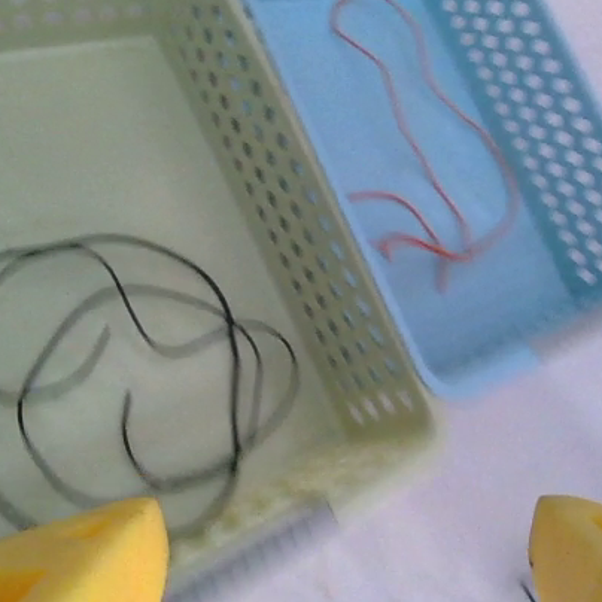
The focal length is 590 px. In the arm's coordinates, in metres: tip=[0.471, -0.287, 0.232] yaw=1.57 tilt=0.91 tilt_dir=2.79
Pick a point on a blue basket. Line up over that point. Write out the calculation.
Blue basket: pixel (584, 251)
Where the gripper would land: (185, 537)
Error right in the image: about 0.252 m
Error up in the image: about 0.181 m
Image right, in the arm's axes = (cos(yaw), sin(yaw)) = (cos(1.57), sin(1.57)) = (0.001, 1.000)
Image up, in the arm's axes = (-sin(yaw), cos(yaw)) = (-1.000, 0.001)
Move = error right * image right + error up * image up = 0.252 * (0.001, 1.000) + 0.181 * (-1.000, 0.001) = (-0.181, 0.252) m
Goal = tip + move = (0.471, -0.287) + (-0.181, 0.252) = (0.290, -0.035) m
Length of the move = sqrt((-0.181)^2 + 0.252^2) = 0.310 m
Lined up already (within 0.02 m)? 0.310 >= 0.02, so no
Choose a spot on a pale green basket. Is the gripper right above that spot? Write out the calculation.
Pale green basket: pixel (102, 78)
Where the gripper would land: (185, 537)
Error right in the image: about -0.062 m
Error up in the image: about 0.237 m
Image right, in the arm's axes = (cos(yaw), sin(yaw)) = (cos(1.57), sin(1.57)) = (0.001, 1.000)
Image up, in the arm's axes = (-sin(yaw), cos(yaw)) = (-1.000, 0.001)
Move = error right * image right + error up * image up = -0.062 * (0.001, 1.000) + 0.237 * (-1.000, 0.001) = (-0.237, -0.062) m
Goal = tip + move = (0.471, -0.287) + (-0.237, -0.062) = (0.234, -0.349) m
Length of the move = sqrt((-0.237)^2 + (-0.062)^2) = 0.245 m
Lined up (within 0.02 m)? 0.245 >= 0.02, so no
